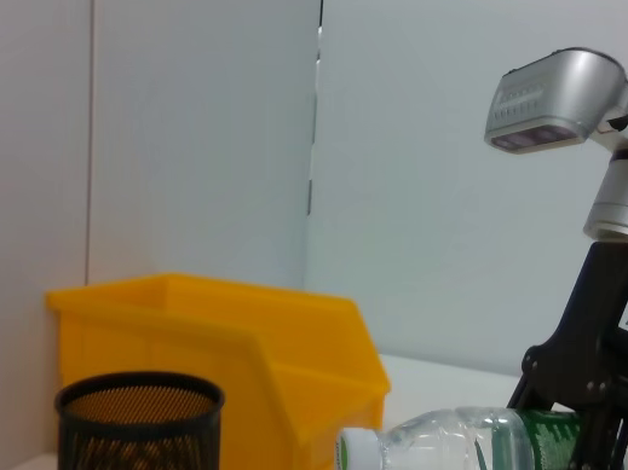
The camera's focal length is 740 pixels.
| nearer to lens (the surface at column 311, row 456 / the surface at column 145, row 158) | The surface at column 311, row 456 |
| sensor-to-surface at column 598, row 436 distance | 37.2 cm |
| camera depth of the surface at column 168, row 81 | 63.3 cm |
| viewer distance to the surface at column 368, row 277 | 89.4 cm |
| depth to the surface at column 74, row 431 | 33.2 cm |
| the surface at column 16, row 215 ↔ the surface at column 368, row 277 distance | 48.7 cm |
